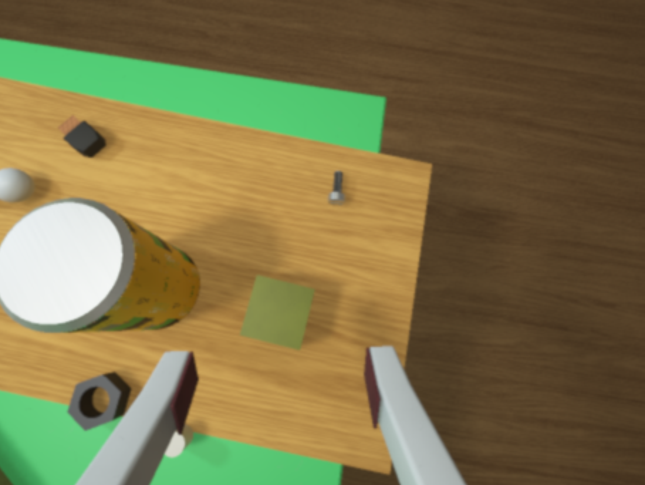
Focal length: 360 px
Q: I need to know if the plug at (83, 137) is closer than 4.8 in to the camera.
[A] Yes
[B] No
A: B
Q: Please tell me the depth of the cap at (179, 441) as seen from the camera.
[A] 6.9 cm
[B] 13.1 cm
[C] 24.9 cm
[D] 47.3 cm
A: C
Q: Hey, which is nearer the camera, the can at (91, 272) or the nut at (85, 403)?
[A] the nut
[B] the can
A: B
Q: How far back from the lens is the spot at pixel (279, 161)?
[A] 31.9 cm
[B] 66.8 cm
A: A
